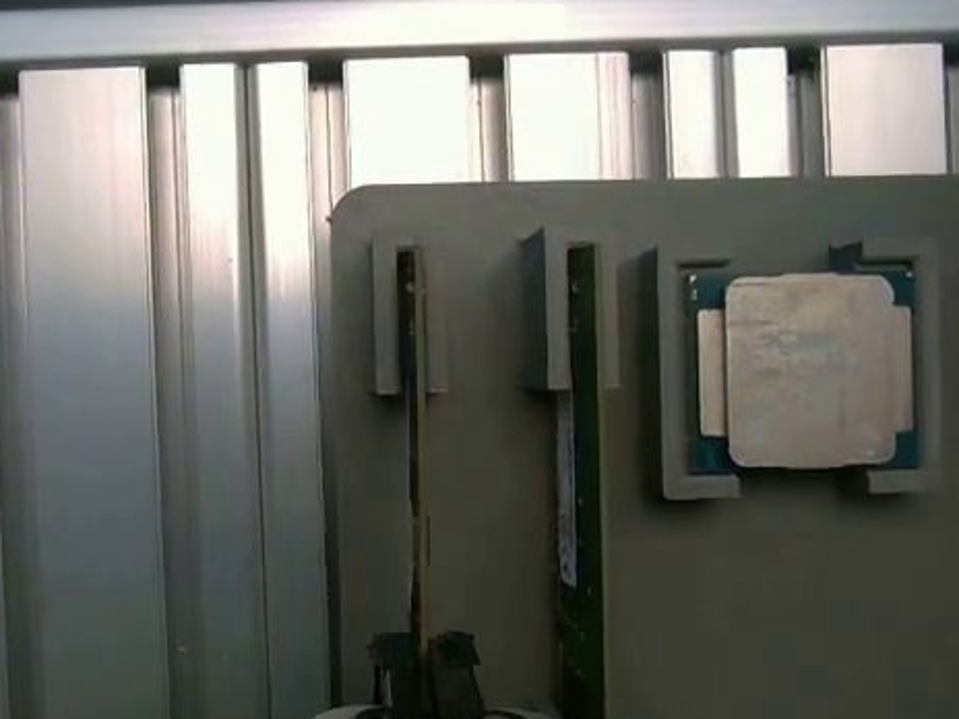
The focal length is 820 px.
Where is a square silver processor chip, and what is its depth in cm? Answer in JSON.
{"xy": [798, 368], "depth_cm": 18.0}
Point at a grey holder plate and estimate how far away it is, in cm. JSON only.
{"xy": [488, 556], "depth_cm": 19.3}
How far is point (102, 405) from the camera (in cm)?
20.0
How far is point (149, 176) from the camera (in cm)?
20.2
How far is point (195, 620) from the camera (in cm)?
20.0
